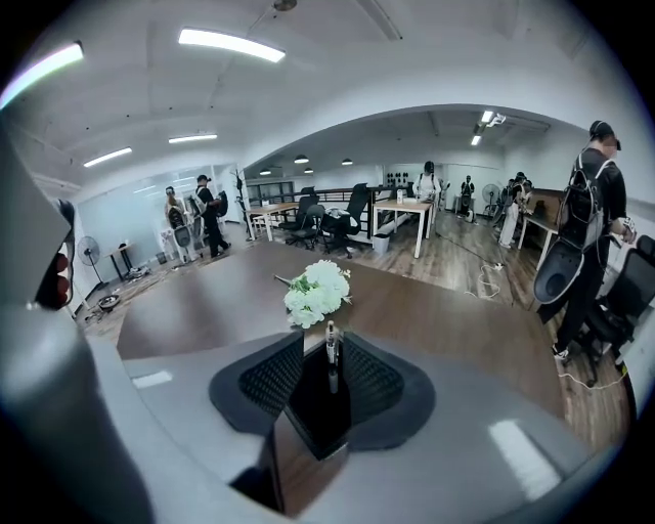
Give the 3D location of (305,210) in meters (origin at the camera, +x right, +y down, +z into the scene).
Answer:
(-0.382, -0.916, 2.884)

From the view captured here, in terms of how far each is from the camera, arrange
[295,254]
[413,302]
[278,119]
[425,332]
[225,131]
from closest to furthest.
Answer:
[425,332], [413,302], [295,254], [278,119], [225,131]

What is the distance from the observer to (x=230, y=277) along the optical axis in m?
0.539

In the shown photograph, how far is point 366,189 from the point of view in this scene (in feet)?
7.553

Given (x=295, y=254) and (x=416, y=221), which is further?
(x=416, y=221)

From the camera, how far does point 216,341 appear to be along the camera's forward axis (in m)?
0.282

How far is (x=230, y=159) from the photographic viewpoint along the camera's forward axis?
162.41 inches

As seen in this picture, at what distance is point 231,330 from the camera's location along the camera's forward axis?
0.315 meters

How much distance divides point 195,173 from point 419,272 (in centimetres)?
616.6

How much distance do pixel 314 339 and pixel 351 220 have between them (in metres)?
2.205

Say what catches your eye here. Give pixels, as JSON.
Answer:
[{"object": "pen holder", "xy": [319, 404]}]

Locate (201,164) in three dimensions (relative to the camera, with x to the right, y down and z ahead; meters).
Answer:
(-3.805, -2.876, 3.553)

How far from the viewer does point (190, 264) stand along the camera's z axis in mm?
2650

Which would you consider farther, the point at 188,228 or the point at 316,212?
the point at 188,228

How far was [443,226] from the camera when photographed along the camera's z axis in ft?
11.358

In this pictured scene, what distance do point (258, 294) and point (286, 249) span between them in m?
0.358

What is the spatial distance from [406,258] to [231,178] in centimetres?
576.4

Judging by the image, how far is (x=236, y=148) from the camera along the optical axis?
410.7 centimetres
